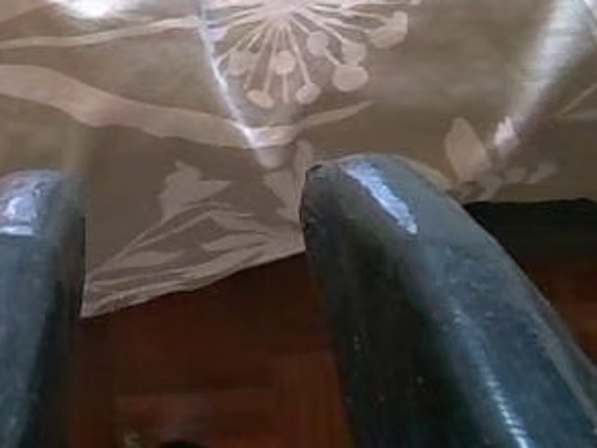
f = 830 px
1. what is distance between the surface at (47, 263) and the surface at (402, 233)
3.2 cm
2. What's the camera depth reading for the surface at (402, 233)?
7.7 cm
3. Let me know the depth of the surface at (369, 218).
8.2 cm
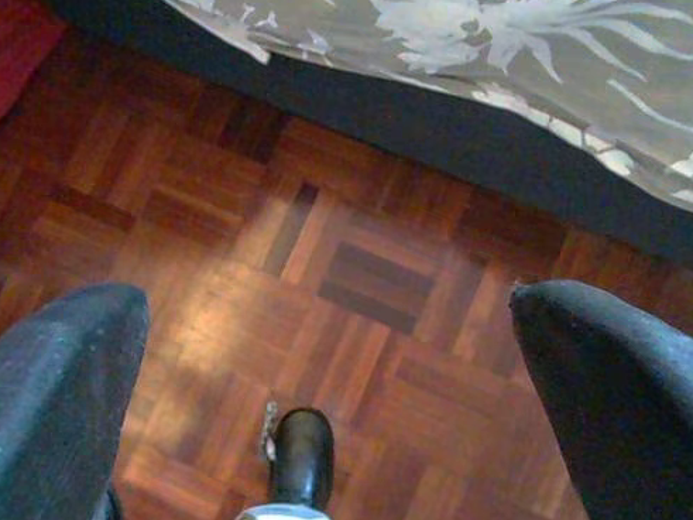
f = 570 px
4. what is distance between the surface at (312, 447) and the surface at (161, 195)
35.9 cm
5. What's the camera depth reading for the surface at (161, 195)?
69.7 cm
6. Let me know the depth of the surface at (611, 468).
7.6 cm
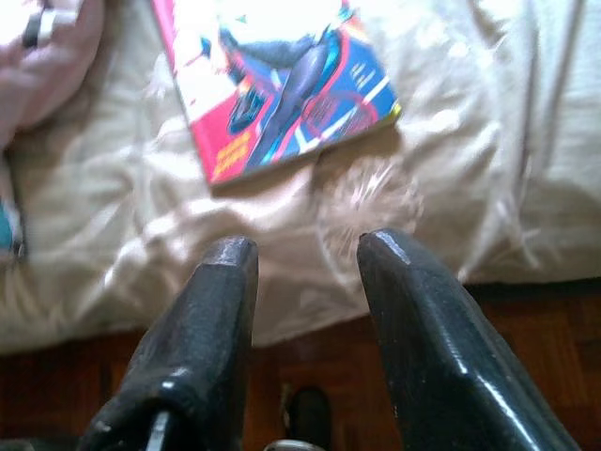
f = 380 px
7. what is distance between the surface at (376, 126) and the surface at (50, 26)
25.0 cm
8. What's the camera depth reading for the surface at (423, 322)?
6.3 cm
9. Let me know the depth of the surface at (409, 205).
30.9 cm
